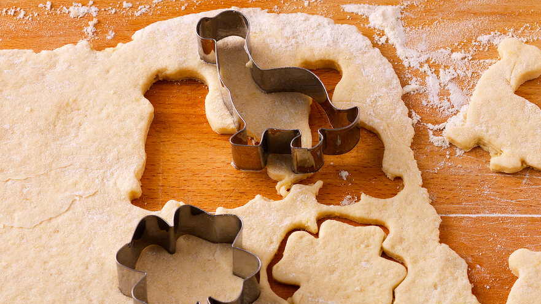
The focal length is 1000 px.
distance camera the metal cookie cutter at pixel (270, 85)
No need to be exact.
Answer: 37 cm
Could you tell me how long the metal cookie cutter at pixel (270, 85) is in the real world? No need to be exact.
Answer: 7 cm
